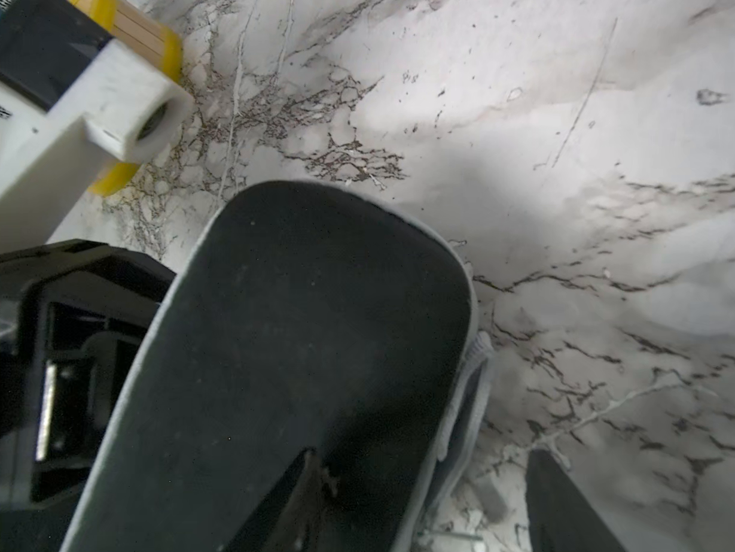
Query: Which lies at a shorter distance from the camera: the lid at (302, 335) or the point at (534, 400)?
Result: the lid at (302, 335)
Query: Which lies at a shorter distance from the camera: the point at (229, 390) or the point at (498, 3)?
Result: the point at (229, 390)
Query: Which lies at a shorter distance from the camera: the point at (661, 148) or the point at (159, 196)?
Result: the point at (661, 148)
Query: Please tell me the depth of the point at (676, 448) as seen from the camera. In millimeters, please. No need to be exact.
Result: 97 mm
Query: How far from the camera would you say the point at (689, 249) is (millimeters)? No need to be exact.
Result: 101 mm
